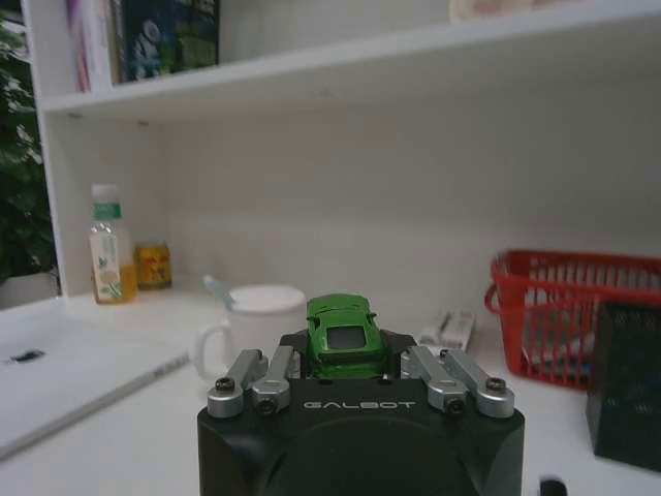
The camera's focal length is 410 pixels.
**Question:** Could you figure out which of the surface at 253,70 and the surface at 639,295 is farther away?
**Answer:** the surface at 253,70

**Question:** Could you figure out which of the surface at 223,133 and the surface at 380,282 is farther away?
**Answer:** the surface at 223,133

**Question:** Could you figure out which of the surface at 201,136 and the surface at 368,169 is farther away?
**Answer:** the surface at 201,136

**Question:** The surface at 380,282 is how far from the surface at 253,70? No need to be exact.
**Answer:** approximately 39 cm

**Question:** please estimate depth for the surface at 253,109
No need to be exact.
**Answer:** approximately 67 cm

